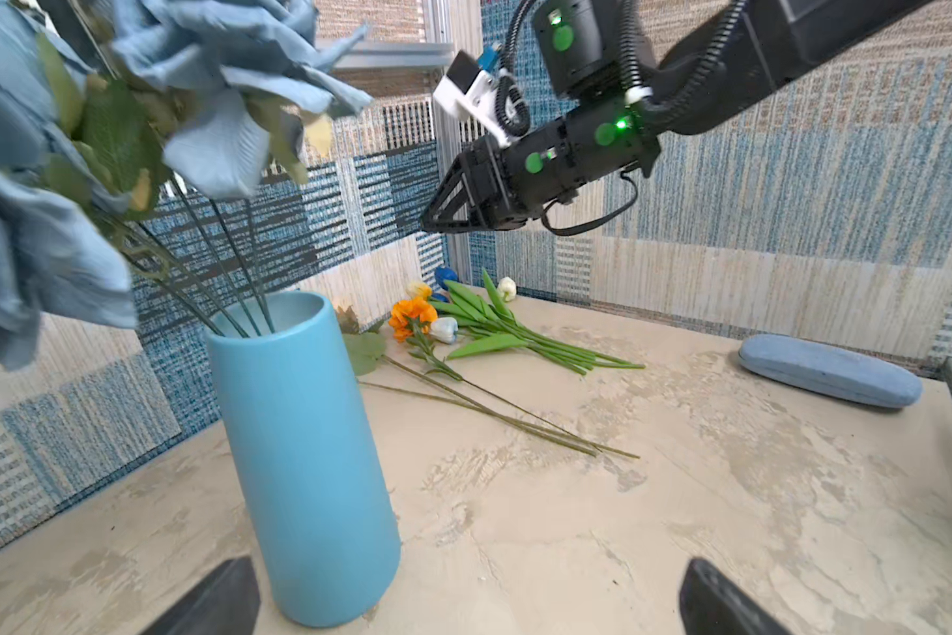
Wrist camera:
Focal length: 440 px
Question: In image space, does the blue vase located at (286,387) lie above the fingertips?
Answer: Yes.

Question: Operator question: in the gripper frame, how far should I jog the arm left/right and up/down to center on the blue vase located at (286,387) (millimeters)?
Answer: Left: 97 millimeters; down: 48 millimeters.

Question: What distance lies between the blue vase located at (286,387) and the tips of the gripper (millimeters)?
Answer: Approximately 182 millimeters.

